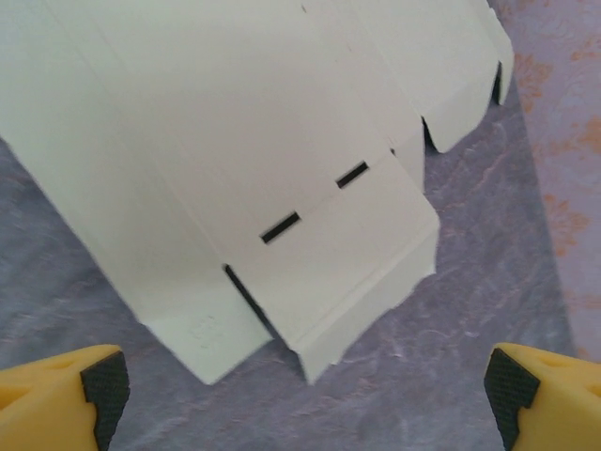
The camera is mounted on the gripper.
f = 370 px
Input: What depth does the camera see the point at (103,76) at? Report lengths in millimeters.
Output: ~136 mm
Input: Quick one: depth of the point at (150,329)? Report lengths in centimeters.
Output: ~13.9 cm
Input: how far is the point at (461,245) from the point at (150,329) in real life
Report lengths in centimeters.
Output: ~19.4 cm
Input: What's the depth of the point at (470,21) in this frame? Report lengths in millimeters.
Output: ~248 mm
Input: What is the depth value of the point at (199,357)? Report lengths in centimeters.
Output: ~15.3 cm
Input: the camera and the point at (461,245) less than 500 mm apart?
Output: yes
